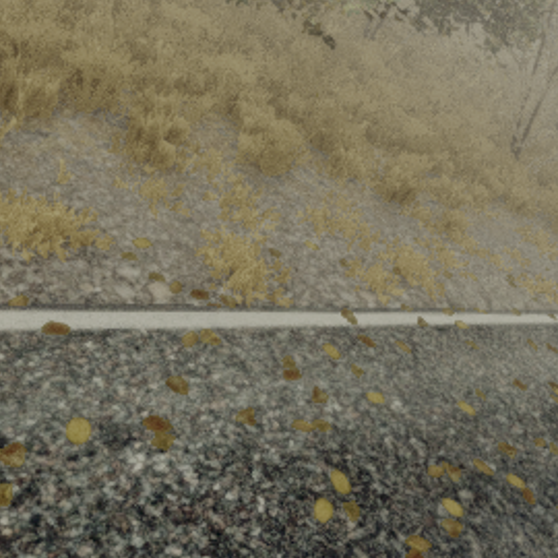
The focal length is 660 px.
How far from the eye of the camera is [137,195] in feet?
19.5

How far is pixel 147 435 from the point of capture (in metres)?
3.92

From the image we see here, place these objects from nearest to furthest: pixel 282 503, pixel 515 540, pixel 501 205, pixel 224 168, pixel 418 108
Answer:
pixel 282 503, pixel 515 540, pixel 224 168, pixel 501 205, pixel 418 108

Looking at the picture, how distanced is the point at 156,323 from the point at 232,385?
653 millimetres

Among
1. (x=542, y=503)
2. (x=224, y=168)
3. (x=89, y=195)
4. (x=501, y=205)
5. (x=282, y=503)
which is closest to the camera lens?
(x=282, y=503)

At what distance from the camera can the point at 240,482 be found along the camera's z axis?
12.8 feet

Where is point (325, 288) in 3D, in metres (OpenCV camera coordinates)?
(0.44, 0.07, 6.06)

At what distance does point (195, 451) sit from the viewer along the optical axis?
3.95m

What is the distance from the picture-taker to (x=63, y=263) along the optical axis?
4.95 meters

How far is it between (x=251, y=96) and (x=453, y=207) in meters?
3.21

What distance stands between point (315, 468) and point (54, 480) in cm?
139

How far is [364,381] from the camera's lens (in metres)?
5.02

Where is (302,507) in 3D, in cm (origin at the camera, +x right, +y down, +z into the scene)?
(17, 120, 393)

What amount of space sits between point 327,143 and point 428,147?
185 centimetres

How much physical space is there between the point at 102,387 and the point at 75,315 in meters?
0.59

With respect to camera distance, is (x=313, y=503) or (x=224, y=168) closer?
(x=313, y=503)

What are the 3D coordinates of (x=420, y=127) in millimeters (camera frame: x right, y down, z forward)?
(2184, -2352, 9933)

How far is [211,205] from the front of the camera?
634 centimetres

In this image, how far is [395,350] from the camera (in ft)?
18.1

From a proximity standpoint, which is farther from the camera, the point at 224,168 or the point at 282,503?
the point at 224,168

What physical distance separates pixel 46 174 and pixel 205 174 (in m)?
1.54

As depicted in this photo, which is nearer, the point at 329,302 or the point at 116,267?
the point at 116,267

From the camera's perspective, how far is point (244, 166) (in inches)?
284
